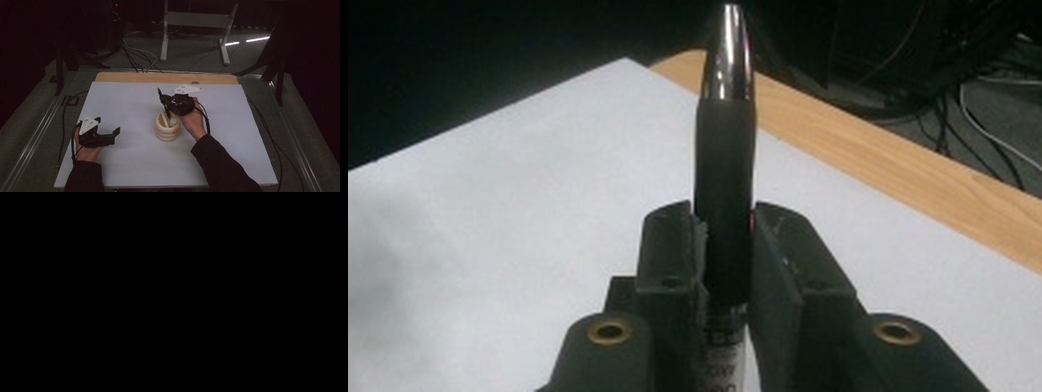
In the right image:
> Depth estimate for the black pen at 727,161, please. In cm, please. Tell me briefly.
Its depth is about 8.6 cm.
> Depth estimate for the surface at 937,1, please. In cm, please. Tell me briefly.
It's about 136.6 cm away.
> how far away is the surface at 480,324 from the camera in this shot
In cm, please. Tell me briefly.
Around 29.1 cm.
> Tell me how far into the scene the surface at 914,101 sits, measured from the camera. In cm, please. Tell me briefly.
164.2 cm.
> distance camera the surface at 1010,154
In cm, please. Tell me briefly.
149.1 cm or so.
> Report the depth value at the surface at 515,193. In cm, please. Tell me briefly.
About 37.9 cm from the camera.
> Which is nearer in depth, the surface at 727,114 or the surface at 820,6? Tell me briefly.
Pretty sure it's the surface at 727,114.
